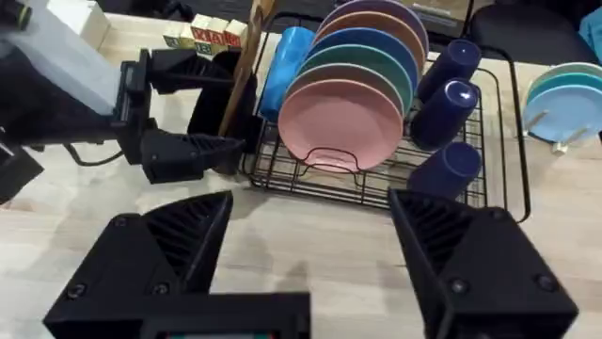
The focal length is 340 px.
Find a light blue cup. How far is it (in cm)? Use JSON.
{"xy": [293, 47], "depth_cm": 54.8}
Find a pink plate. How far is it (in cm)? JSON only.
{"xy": [340, 121], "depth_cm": 49.4}
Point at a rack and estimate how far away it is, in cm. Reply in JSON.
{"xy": [278, 173], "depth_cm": 55.2}
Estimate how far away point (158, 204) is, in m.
0.522
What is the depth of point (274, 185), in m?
0.543
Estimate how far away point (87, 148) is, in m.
0.554
